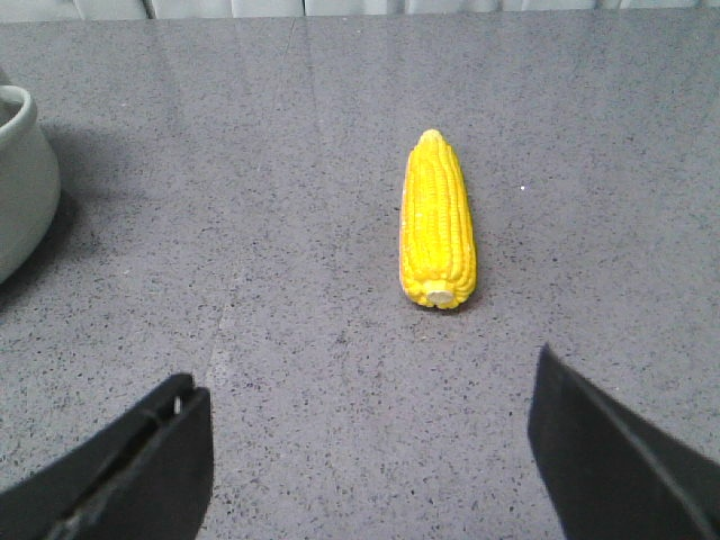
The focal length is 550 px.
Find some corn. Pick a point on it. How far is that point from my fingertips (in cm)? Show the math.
Where the fingertips would meet: pixel (370, 408), depth ≈ 11.7 cm
Corn: pixel (439, 264), depth ≈ 35.1 cm
Forward = object depth − fingertip depth = 35.1 − 11.7 = 23.4 cm
Right of the fingertips ≈ 5.0 cm
Down from the fingertips ≈ -2.7 cm
Distance = √(forward² + right² + down²) = √(23.4² + 5.0² + (-2.7)²) = 24.1 cm
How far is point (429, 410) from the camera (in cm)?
32.9
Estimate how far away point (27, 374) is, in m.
0.356
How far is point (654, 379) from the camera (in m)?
0.338
